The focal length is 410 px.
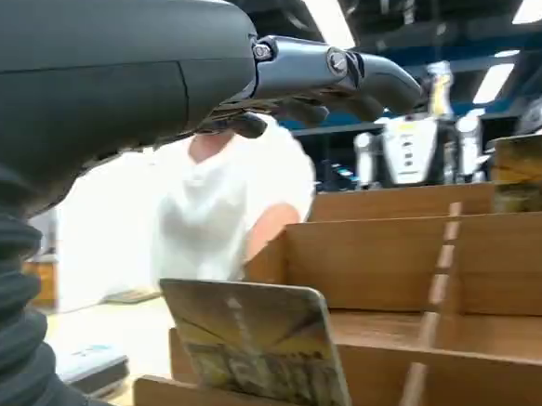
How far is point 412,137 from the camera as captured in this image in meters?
1.973

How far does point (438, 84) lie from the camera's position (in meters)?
1.987

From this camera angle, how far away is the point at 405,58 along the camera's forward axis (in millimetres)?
4008

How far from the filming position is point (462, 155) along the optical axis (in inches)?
73.94

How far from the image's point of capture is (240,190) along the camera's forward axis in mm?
917

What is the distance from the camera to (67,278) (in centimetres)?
59.4

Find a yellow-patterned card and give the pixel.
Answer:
(260,346)

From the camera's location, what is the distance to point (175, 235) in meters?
0.973

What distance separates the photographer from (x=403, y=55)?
13.200 ft
